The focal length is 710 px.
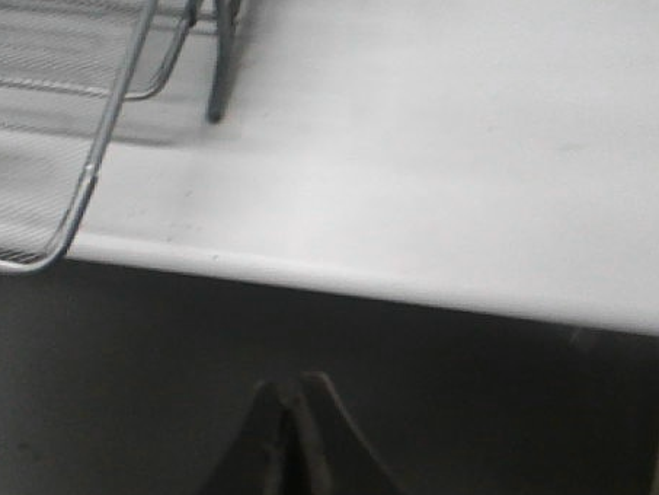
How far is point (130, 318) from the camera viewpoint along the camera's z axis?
1.17 metres

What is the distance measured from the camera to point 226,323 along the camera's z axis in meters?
1.16

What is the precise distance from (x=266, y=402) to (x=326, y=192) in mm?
361

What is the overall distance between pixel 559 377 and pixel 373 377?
0.28 metres

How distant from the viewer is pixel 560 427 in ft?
3.50

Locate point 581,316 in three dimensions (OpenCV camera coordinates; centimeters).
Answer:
(14.6, 4.0, 42.4)

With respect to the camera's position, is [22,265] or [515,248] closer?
[22,265]

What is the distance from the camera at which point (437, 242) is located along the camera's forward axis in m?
0.44

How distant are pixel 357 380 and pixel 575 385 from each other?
32.5 cm

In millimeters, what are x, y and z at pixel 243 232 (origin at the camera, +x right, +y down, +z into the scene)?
(-54, -10, 445)

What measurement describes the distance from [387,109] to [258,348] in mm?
707

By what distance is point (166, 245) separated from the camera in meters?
0.44

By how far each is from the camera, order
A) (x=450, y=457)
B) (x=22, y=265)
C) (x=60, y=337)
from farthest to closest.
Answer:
1. (x=60, y=337)
2. (x=450, y=457)
3. (x=22, y=265)

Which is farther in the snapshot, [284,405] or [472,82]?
[472,82]

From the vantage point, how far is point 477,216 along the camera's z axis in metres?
0.45

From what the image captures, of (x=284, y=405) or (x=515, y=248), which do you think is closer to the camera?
(x=284, y=405)

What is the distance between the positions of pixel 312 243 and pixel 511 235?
4.82 inches

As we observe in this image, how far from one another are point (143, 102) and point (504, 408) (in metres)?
0.78

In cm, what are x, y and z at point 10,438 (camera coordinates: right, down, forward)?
(-48.9, 29.4, 108.1)

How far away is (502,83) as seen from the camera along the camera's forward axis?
51.0cm

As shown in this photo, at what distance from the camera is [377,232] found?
446 mm

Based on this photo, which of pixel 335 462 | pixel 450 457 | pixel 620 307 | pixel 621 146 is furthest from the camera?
pixel 450 457

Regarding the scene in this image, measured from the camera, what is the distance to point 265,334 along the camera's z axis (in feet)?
3.77
